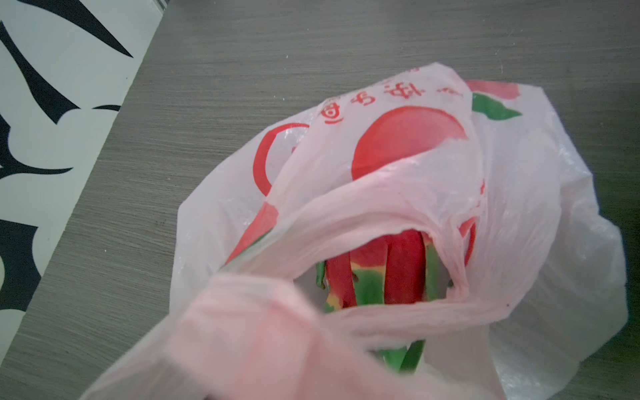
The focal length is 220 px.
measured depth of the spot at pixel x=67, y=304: 28.8 cm
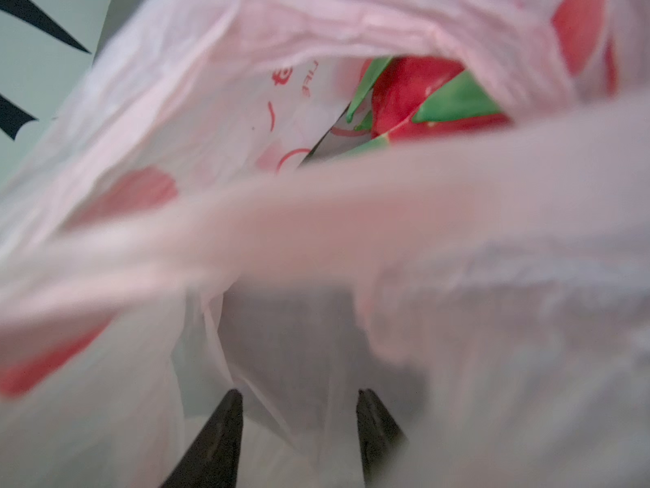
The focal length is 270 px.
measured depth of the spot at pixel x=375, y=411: 8.1 cm
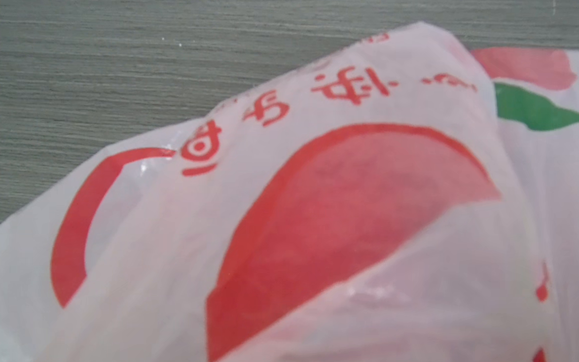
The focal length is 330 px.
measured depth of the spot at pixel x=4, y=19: 30.1 cm
